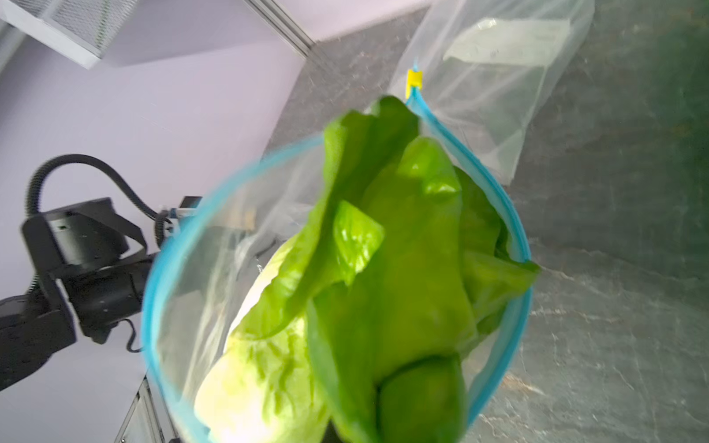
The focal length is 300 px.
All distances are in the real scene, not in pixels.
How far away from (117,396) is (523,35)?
886 millimetres

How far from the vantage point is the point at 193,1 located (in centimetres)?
57.2

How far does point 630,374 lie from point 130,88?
0.741 m

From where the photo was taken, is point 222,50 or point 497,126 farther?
point 222,50

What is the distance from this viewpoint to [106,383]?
0.616 meters

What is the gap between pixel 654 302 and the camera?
17.9 cm

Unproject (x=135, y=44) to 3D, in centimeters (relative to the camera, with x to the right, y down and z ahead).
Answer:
(-38.9, -29.6, 53.3)

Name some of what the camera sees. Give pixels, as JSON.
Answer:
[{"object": "cabbage", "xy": [404, 241]}]

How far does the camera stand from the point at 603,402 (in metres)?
0.184

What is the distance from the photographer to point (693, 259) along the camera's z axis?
6.78 inches

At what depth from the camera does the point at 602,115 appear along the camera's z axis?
0.748 ft

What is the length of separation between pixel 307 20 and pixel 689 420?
30.16 inches

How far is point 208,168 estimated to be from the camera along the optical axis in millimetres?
638

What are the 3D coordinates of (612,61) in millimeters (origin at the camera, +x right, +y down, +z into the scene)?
(222, -129, 234)

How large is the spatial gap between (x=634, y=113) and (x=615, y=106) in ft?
0.049

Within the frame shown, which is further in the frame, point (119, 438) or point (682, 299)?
point (119, 438)

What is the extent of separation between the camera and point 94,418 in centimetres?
61.6
